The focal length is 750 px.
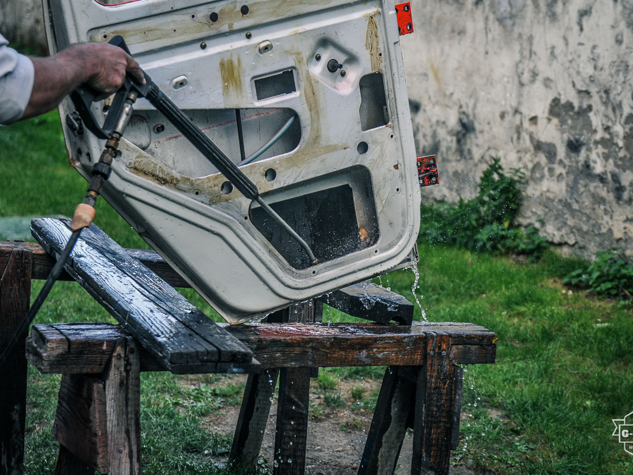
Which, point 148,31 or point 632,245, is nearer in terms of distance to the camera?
point 148,31

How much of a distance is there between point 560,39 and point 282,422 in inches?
157

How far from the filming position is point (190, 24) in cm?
204

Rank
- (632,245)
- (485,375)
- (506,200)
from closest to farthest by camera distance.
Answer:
(485,375), (632,245), (506,200)

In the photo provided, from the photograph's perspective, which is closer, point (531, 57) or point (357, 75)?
point (357, 75)

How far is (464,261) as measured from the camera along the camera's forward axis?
5930 millimetres

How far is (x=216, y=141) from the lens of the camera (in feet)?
7.06

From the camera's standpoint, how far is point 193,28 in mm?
2050

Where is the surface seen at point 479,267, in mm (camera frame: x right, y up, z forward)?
(1256, -235, 5746)

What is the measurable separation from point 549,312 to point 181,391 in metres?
2.46

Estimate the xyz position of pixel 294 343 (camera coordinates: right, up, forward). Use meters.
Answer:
(-0.06, -0.31, 2.19)

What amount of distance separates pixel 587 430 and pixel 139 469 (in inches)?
95.2

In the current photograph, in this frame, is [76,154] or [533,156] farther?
[533,156]

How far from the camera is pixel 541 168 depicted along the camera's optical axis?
5924mm

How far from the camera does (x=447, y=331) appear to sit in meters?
2.42

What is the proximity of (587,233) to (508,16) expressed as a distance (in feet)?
6.26

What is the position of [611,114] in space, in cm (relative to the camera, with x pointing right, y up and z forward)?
(209, 87, 526)

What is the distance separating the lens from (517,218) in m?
6.20

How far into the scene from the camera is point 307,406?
305cm

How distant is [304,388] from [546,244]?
349 centimetres

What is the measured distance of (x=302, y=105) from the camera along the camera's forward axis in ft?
7.20

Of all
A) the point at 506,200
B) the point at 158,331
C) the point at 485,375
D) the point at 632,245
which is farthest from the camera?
the point at 506,200

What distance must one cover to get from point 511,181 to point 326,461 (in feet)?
11.4
